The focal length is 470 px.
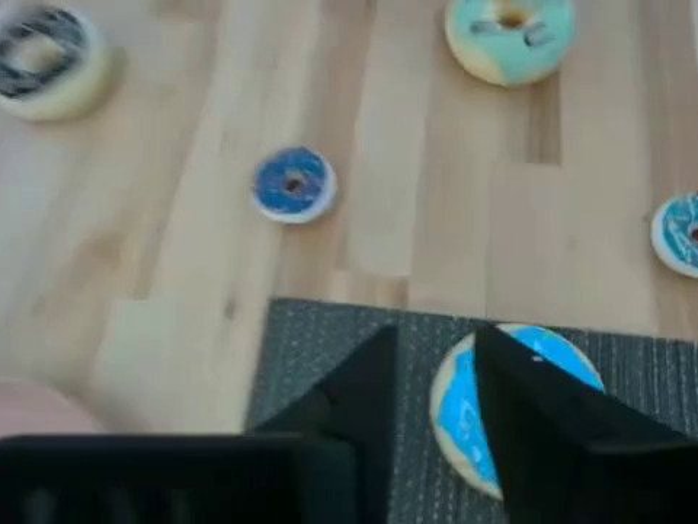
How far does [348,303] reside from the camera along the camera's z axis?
0.271 m

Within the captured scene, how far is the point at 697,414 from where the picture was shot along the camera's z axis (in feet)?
0.724

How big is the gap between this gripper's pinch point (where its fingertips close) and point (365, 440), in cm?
5.0

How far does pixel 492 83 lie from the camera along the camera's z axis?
307 millimetres

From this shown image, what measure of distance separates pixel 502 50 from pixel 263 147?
164mm

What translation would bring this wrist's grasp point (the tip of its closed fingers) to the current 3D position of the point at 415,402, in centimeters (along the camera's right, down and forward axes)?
(1.4, 5.4, 13.9)

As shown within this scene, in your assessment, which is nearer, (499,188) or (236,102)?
(499,188)

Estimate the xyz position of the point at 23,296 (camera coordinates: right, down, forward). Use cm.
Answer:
(-19.6, 2.1, 30.6)

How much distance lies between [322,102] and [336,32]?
0.061 meters

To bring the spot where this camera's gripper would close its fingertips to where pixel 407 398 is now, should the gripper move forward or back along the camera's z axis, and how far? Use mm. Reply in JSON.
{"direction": "forward", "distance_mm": 140}

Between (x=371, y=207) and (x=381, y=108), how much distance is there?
73 mm

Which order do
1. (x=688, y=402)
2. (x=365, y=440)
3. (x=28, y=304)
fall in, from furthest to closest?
(x=28, y=304), (x=688, y=402), (x=365, y=440)

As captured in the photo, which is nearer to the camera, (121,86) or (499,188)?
(499,188)

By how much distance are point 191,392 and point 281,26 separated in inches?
10.21

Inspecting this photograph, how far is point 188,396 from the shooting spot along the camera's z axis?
268 millimetres

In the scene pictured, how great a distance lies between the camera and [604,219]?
263mm

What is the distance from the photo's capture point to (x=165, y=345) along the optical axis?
0.921 feet

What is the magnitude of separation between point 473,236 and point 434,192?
3.7cm

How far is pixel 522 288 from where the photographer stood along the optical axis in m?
0.258

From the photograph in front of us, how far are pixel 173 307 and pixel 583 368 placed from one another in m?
0.228

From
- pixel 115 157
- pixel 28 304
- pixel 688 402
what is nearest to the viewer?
pixel 688 402

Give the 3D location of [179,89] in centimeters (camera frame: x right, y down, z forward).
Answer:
(-11.8, -12.1, 34.4)

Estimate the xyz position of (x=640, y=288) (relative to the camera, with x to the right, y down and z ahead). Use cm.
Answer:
(16.3, 1.5, 24.7)

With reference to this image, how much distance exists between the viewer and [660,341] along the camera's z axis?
0.772 ft

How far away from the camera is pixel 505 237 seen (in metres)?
0.270

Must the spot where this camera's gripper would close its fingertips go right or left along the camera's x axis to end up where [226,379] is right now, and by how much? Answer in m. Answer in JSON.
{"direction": "left", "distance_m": 0.089}
